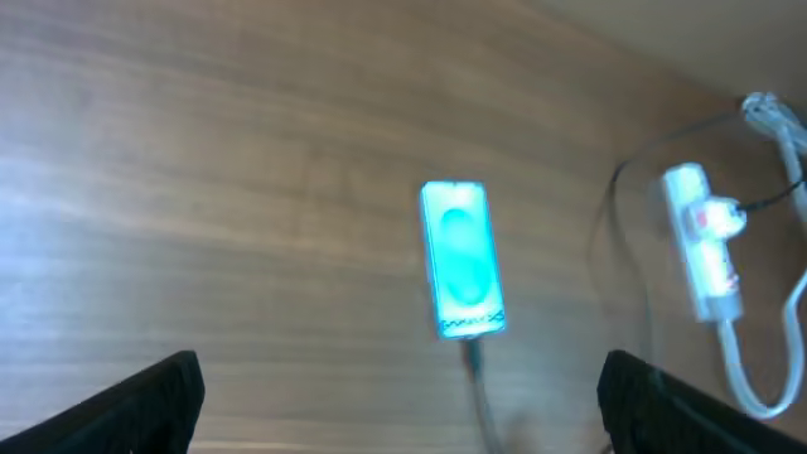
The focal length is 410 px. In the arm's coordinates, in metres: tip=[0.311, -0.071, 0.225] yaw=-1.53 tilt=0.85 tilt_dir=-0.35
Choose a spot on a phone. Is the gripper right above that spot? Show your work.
Phone: at (463, 257)
Spot straight below the gripper: (274, 361)
Gap right in the picture: about 0.164 m
Gap up in the picture: about 0.094 m
Picture right, in the arm's axes = (cos(yaw), sin(yaw)) = (cos(-1.53), sin(-1.53)) = (0.041, -0.999)
Picture up, in the arm's axes = (-sin(yaw), cos(yaw)) = (0.999, 0.041)
Move = gap right * picture right + gap up * picture up = 0.164 * (0.041, -0.999) + 0.094 * (0.999, 0.041) = (0.101, -0.160) m
New position = tip + move = (0.311, -0.071) + (0.101, -0.160) = (0.412, -0.231) m
Length of the move = sqrt(0.101^2 + (-0.160)^2) = 0.189 m
Lined up (within 0.02 m)? 0.189 >= 0.02, so no
